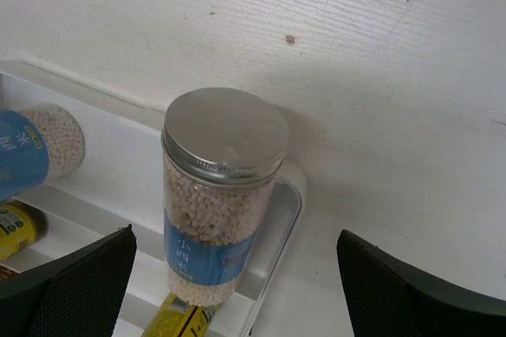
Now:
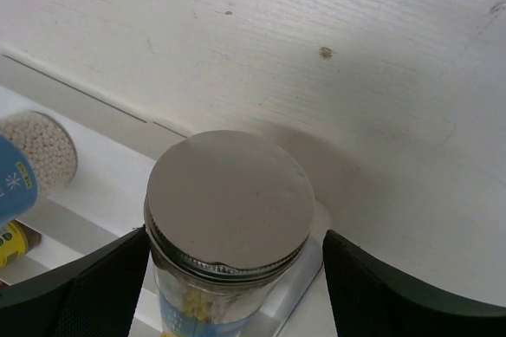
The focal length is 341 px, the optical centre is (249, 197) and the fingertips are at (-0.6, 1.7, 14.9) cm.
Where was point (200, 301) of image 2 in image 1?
[206, 215]
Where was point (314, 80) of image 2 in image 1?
[282, 62]
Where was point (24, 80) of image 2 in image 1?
[39, 76]
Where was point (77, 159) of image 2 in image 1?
[85, 145]
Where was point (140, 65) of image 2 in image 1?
[140, 61]
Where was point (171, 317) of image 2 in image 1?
[179, 252]
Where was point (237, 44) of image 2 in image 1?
[220, 38]
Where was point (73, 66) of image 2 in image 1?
[82, 64]
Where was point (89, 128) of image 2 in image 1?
[97, 108]
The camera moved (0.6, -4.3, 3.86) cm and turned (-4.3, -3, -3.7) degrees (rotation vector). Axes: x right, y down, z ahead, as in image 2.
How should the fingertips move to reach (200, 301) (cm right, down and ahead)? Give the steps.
In image 1: (206, 215)
Lens distortion: small
Corrected for the turn = (206, 215) rotated by (4.3, 3, 3.7) degrees = (224, 187)
Shift in y = 187 - 301 = -114 px
Pixels from centre = 187 - 197 = -10 px
Depth = (focal length × move down - pixels from centre × move ahead) / shift = (341 × (-4.3) - (-10) × 3.86) / (-114) = (-1466.3 - (-38.6)) / (-114) = -1427.7 / (-114) = 12.5 cm
Right of the camera = (x - centre x) × depth / focal length = (200 - 249) × 12.5 / 341 = -1.8 cm
Down from the camera = (y - centre y) × depth / focal length = (301 - 197) × 12.5 / 341 = 3.8 cm
Offset = (right, down, depth) - fingertips = (-1.8, 3.8, 12.5) - (-0.6, 1.7, 14.9) = (-1.2, 2.1, -2.4) cm
Between the fingers? maybe
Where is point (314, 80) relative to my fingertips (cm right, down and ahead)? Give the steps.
In image 1: (282, 62)
Lens distortion: small
Corrected for the turn = (282, 62) rotated by (4.3, 3, 3.7) degrees = (311, 33)
Shift in y = 33 - 80 = -47 px
Pixels from centre = 33 - 197 = -164 px
Depth = (focal length × move down - pixels from centre × move ahead) / shift = (341 × (-4.3) - (-164) × 3.86) / (-47) = (-1466.3 - (-633.04)) / (-47) = -833.26 / (-47) = 17.7 cm
Right of the camera = (x - centre x) × depth / focal length = (314 - 249) × 17.7 / 341 = 3.4 cm
Down from the camera = (y - centre y) × depth / focal length = (80 - 197) × 17.7 / 341 = -6.1 cm
Offset = (right, down, depth) - fingertips = (3.4, -6.1, 17.7) - (-0.6, 1.7, 14.9) = (4.0, -7.8, 2.8) cm
Between the fingers? no
